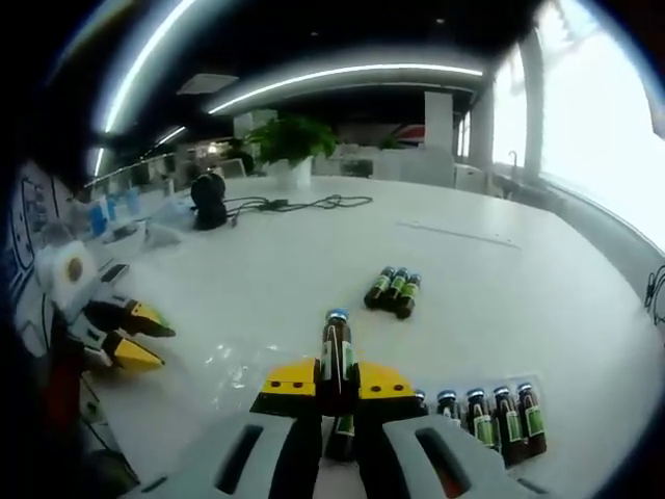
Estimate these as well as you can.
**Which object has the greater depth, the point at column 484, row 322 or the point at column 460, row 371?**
The point at column 484, row 322

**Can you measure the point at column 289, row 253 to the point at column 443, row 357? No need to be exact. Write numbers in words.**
Eleven inches

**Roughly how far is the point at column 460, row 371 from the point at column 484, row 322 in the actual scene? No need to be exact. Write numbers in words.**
Three inches

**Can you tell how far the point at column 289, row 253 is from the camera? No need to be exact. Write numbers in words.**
Fourteen inches

